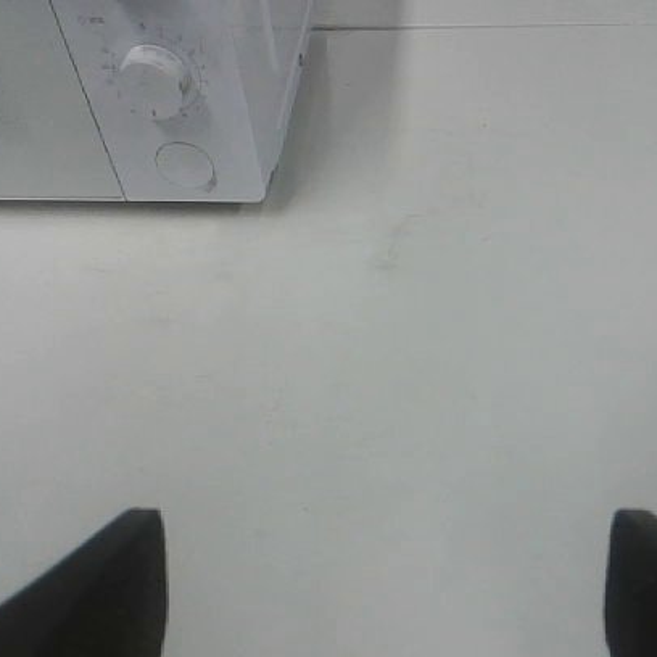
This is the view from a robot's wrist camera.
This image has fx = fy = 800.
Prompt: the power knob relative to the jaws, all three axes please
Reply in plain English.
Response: It needs 11.8 centimeters left, 5.4 centimeters up and 36.5 centimeters forward.

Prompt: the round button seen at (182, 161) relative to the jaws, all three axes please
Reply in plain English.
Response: It needs 11.9 centimeters left, 0.7 centimeters up and 41.2 centimeters forward.

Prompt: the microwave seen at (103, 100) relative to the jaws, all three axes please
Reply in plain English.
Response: It needs 15.6 centimeters left, 4.3 centimeters up and 39.4 centimeters forward.

